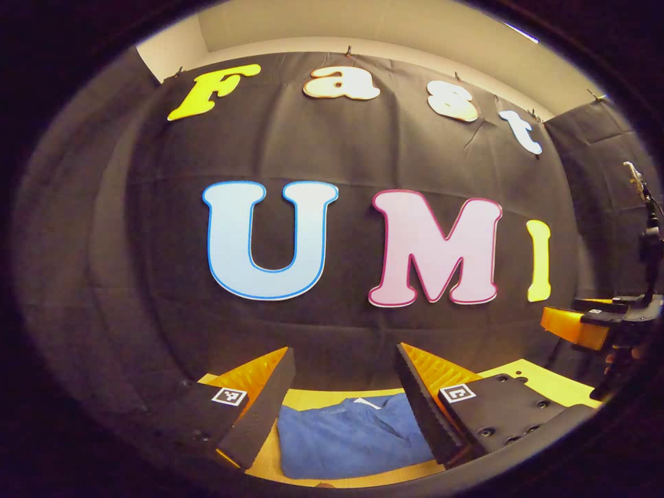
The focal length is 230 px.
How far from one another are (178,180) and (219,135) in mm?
160

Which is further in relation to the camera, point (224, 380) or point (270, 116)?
point (270, 116)

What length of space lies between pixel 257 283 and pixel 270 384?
0.37m

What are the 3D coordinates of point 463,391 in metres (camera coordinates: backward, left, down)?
(-0.060, -0.053, 0.066)

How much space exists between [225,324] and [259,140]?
482 mm

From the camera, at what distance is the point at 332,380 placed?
1.493 feet

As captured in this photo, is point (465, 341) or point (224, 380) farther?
point (465, 341)

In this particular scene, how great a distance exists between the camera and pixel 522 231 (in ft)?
1.57

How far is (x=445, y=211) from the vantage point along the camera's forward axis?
46.1cm

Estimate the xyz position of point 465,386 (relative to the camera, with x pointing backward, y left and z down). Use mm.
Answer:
(-64, -56, 66)

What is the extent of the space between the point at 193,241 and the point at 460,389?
1.724 feet

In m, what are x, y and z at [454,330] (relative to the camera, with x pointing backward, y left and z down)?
(-0.464, -0.309, 0.235)

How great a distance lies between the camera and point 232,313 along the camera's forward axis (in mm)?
438

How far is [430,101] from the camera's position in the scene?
46.7 cm

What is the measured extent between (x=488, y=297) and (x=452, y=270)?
0.16 metres

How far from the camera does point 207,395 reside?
0.202 feet

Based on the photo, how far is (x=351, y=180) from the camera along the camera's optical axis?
0.46 metres

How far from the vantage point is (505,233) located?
0.47 meters

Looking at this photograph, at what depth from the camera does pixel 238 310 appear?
1.440ft

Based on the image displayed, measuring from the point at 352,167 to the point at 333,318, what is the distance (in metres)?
0.37
